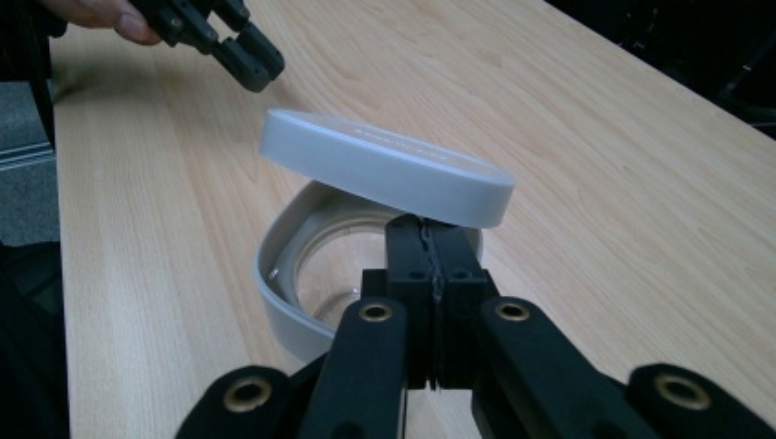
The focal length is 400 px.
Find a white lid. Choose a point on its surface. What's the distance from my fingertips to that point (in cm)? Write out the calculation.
Where the fingertips would meet: at (418, 242), depth: about 11.2 cm
White lid: at (387, 167), depth: about 9.2 cm
Ahead = object depth - fingertip depth = 9.2 - 11.2 = -2.0 cm
Right of the fingertips: about -0.9 cm
Down from the fingertips: about -1.9 cm
Straight-line distance = sqrt(ahead^2 + right^2 + down^2) = sqrt((-2.0)^2 + (-0.9)^2 + (-1.9)^2) = 2.9 cm
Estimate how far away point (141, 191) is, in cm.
28.5
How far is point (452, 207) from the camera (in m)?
0.095
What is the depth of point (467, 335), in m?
0.077
